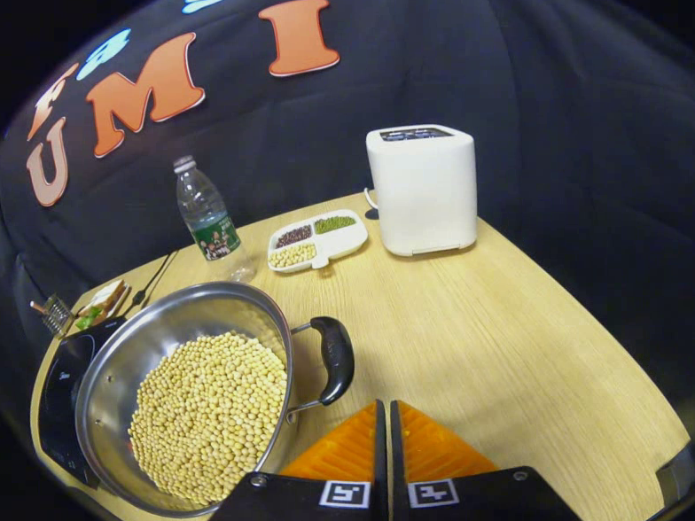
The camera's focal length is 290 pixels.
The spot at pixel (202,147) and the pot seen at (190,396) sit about 59.2 cm from each other.
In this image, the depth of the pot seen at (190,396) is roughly 20.9 cm.
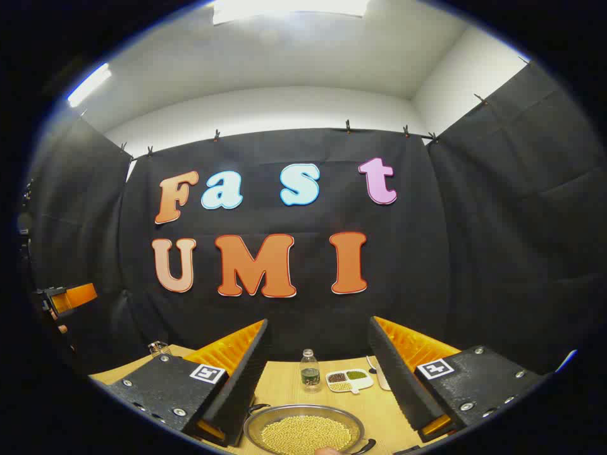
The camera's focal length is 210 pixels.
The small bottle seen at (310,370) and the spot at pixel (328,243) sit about 57.1 cm from each other.
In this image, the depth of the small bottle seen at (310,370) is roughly 46.0 cm.
